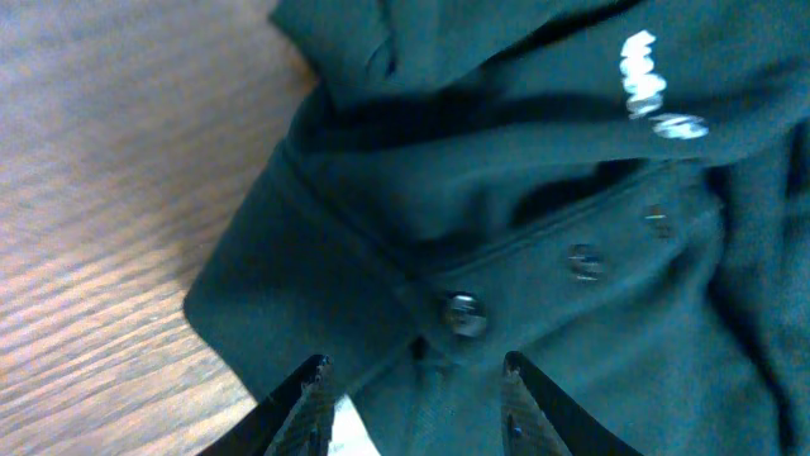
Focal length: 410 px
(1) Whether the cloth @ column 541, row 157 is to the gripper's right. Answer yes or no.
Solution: yes
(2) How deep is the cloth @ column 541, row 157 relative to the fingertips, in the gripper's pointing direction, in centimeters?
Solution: 6.1 cm
